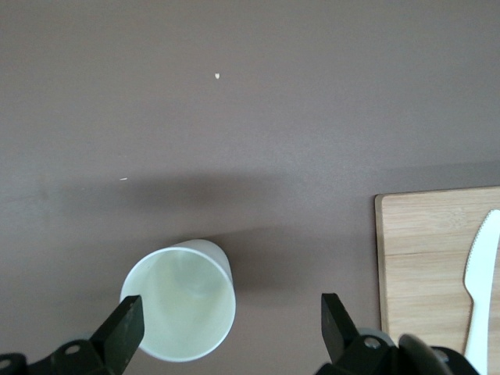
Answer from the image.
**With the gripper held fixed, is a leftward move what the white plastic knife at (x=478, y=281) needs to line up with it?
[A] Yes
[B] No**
A

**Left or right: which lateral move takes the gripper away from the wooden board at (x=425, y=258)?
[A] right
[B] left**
B

